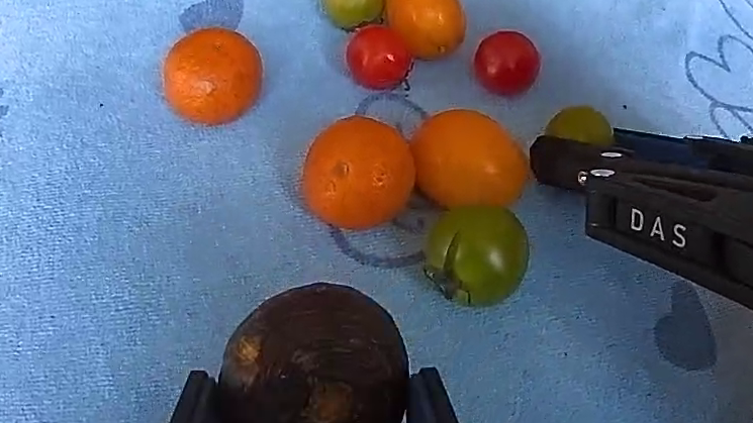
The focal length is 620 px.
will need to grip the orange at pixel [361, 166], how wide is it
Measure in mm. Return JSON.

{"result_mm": 38}

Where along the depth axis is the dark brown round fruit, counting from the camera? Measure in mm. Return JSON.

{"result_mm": 113}

